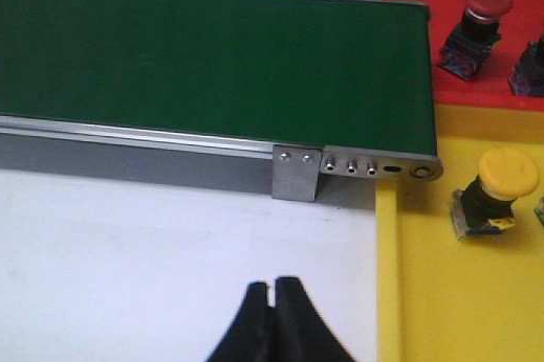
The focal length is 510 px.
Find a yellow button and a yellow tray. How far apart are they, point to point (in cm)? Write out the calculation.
Yellow button: at (508, 173), depth ~ 32.8 cm
Yellow tray: at (493, 324), depth ~ 34.9 cm
Difference across the image ~ 10.2 cm
Depth difference = 34.9 - 32.8 = 2.1 cm
Distance = sqrt(difference across the image**2 + depth difference**2) = sqrt(10.2**2 + 2.1**2) = 10.4 cm
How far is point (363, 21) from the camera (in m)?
0.409
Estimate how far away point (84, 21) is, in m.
0.404
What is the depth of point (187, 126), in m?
0.352
